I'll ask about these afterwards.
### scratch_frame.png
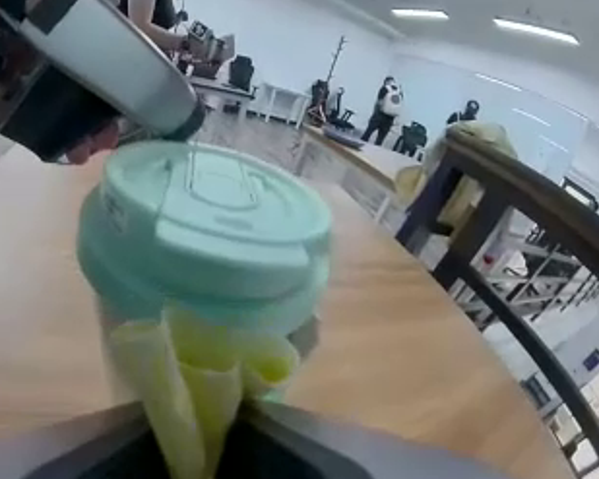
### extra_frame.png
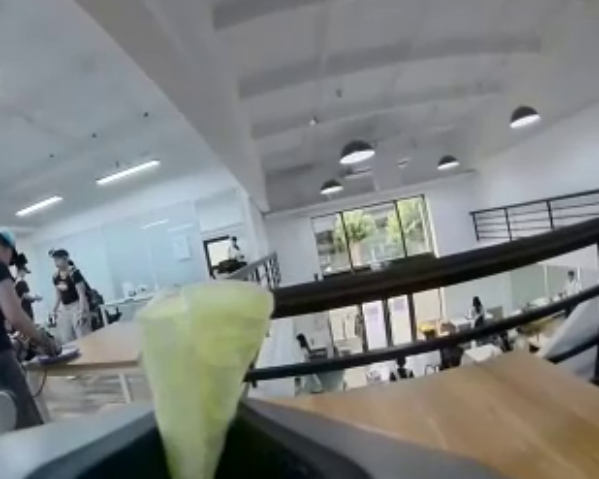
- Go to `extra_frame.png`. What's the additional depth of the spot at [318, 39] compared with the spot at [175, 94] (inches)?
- Around 72.4 inches, I think.
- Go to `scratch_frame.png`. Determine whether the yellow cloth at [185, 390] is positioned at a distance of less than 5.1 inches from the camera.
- yes
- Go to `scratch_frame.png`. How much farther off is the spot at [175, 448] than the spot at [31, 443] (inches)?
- Something like 1.0 inches.
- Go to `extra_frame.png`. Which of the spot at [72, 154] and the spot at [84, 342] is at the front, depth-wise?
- It's the spot at [84, 342].
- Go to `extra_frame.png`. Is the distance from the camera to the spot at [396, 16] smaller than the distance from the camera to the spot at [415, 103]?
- yes
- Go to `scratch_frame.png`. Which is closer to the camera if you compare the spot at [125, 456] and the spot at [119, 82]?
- The spot at [125, 456], I think.
